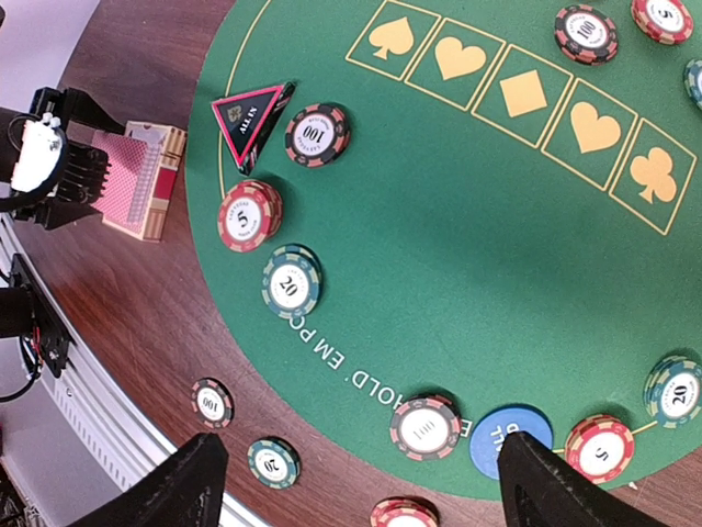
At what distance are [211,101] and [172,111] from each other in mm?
47

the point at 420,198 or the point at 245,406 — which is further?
the point at 245,406

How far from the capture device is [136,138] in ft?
0.800

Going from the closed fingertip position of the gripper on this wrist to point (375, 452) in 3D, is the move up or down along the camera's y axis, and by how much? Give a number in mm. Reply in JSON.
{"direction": "down", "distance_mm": 64}

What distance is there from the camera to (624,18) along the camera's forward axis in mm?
159

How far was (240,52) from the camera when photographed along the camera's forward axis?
248 mm

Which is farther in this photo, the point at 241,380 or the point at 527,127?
the point at 241,380

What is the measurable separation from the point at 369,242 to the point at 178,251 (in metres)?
0.153

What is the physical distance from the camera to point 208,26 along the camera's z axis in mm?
264

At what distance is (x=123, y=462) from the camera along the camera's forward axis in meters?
0.294

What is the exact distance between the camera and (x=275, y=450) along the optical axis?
0.750 ft

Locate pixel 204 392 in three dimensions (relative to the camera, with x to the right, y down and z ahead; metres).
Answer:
(-0.114, 0.099, 0.252)

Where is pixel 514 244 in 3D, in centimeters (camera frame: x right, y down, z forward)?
(8.5, -0.9, 18.7)

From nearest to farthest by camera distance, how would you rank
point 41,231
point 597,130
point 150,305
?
point 597,130, point 150,305, point 41,231

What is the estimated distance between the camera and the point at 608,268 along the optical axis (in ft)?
0.557

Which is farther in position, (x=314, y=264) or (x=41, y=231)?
(x=41, y=231)

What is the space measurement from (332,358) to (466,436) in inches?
3.65

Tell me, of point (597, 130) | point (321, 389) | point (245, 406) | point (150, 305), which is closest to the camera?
point (597, 130)

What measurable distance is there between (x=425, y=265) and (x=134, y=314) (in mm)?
249

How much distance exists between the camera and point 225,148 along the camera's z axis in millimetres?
249

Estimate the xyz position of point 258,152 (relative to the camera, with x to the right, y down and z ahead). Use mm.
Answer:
(-66, -72, 236)

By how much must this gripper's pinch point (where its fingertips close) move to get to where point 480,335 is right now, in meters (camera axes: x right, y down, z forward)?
(0.066, -0.014, 0.100)

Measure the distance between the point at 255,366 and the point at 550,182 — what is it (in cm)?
21.5

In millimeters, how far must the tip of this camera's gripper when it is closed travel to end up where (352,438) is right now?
135

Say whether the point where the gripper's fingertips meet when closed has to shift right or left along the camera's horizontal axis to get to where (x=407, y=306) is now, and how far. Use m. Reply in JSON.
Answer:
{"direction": "right", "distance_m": 0.027}

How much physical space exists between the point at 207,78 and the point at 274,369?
22.8cm

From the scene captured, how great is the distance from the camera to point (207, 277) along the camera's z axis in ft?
0.826
